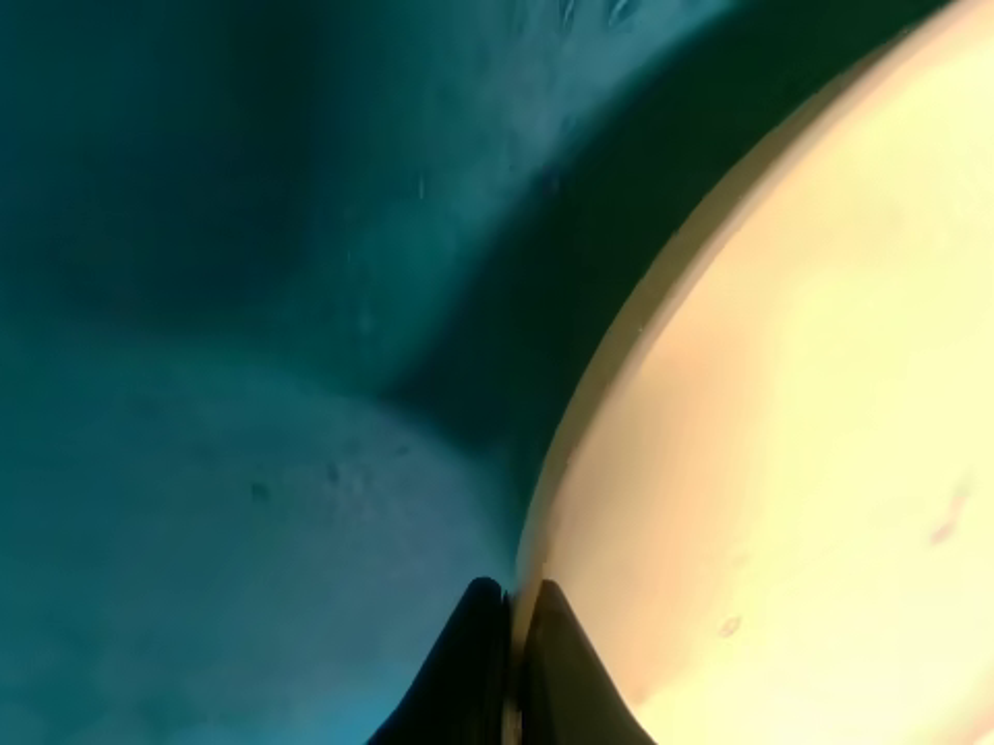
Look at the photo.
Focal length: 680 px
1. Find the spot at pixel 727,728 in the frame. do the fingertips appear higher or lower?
Higher.
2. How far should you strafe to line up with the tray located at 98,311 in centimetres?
Left: 5.7cm.
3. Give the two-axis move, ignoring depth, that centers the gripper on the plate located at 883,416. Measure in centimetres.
Right: 5.4cm, then up: 2.4cm.
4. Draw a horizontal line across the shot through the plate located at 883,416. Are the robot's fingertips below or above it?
Below.
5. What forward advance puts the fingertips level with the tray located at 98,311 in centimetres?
1.6cm.
